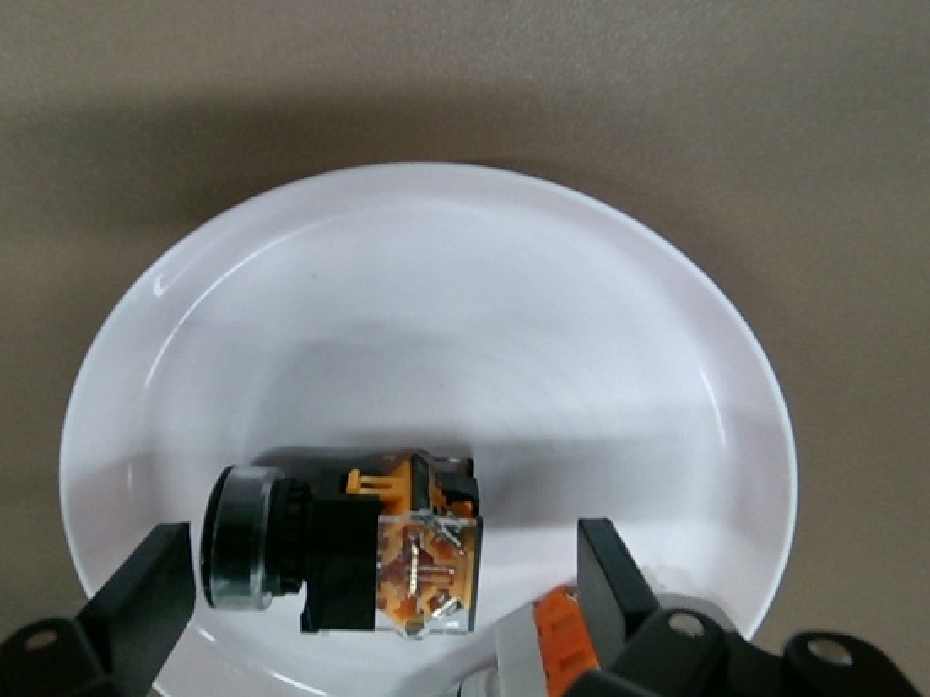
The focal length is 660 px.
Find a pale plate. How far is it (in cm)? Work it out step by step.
Pixel: (454, 309)
Opposite edges: (61, 495), (765, 361)
Apparent size = sqrt((765 - 61)^2 + (495 - 361)^2) = 717 px
Physical size ≈ 17.8 cm
Depth = focal length * physical size / apparent size = 660 * 17.8 / 717 = 16.4 cm
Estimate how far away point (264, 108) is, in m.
0.155
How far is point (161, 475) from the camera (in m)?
0.179
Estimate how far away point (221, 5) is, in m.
0.148
